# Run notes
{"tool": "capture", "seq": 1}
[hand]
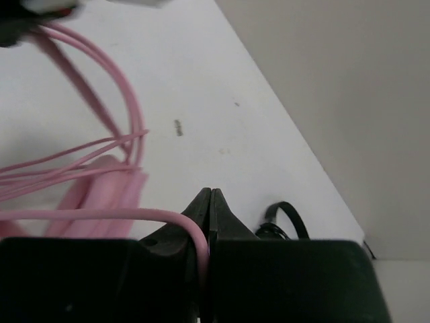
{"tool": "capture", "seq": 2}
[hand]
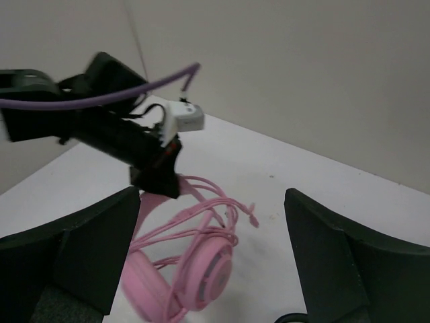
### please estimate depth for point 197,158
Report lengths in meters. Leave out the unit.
0.757

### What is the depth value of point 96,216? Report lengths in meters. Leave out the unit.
0.099

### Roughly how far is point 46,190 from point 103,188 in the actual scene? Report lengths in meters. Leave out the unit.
0.154

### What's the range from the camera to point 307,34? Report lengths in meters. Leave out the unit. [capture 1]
0.552

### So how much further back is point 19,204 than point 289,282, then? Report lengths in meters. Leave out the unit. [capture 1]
0.280

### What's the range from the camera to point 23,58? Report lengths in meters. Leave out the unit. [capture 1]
0.355

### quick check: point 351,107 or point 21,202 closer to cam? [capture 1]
point 21,202

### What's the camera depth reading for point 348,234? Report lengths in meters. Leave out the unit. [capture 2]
0.081

